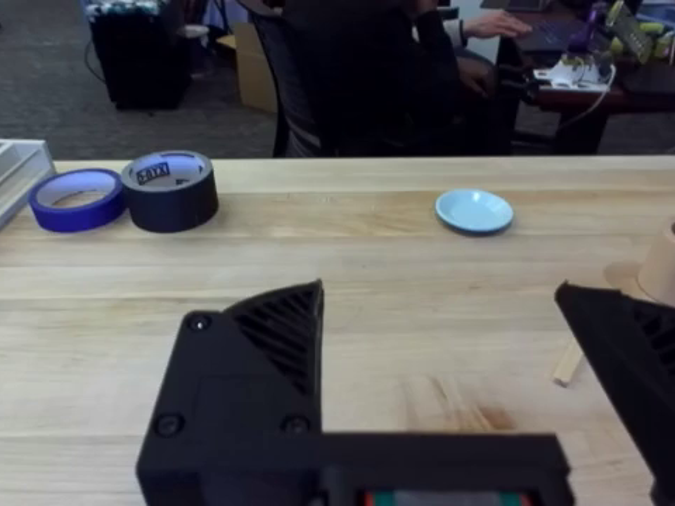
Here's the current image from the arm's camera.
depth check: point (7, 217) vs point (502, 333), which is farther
Point (7, 217)
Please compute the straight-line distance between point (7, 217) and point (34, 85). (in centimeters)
375.4 cm
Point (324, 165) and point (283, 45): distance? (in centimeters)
58.9 cm
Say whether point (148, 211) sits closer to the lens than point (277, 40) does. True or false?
True
